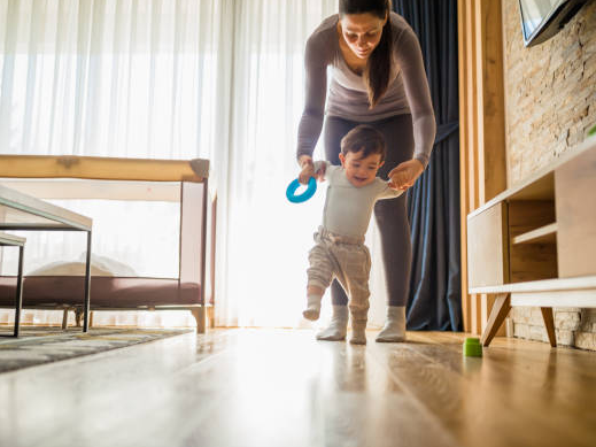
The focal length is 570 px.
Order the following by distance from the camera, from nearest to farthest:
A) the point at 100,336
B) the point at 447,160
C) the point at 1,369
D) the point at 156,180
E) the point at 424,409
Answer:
the point at 424,409 < the point at 1,369 < the point at 100,336 < the point at 156,180 < the point at 447,160

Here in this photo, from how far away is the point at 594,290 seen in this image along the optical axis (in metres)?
1.26

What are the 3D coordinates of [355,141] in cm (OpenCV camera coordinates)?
(19, -27, 191)

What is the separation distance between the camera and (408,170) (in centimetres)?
181

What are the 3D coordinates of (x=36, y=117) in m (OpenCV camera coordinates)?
(-1.76, -0.71, 3.86)

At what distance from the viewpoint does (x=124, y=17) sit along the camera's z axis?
3954mm

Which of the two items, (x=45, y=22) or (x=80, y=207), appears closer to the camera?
(x=80, y=207)

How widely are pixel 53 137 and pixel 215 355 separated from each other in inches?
114

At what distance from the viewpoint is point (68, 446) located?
1.71ft

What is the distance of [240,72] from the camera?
150 inches

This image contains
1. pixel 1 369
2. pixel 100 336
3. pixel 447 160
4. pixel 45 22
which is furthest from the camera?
pixel 45 22

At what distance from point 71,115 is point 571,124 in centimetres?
313

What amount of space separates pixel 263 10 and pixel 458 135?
61.8 inches

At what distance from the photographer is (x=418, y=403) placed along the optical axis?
761 mm

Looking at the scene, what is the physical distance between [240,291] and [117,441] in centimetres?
306

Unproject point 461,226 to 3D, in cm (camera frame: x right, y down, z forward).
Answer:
(94, 2, 329)

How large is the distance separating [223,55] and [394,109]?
2.10m

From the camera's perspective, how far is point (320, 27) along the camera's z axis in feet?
6.30

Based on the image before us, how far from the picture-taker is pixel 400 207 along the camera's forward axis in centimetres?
206

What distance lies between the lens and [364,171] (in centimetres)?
192

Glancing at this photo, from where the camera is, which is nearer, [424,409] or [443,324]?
[424,409]

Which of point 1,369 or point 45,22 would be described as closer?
point 1,369

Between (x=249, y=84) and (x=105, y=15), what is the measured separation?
116cm
